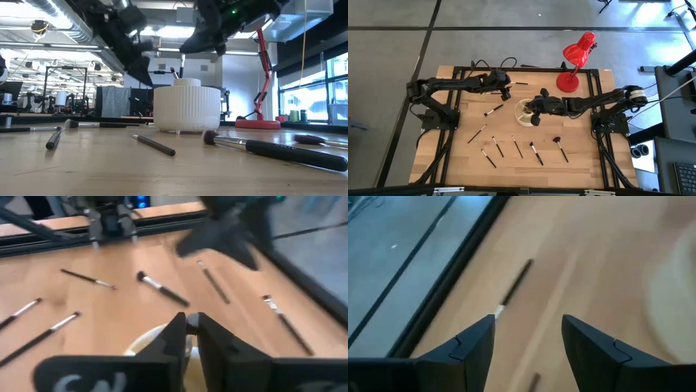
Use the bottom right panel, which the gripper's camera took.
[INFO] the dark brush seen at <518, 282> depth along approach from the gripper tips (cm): 16
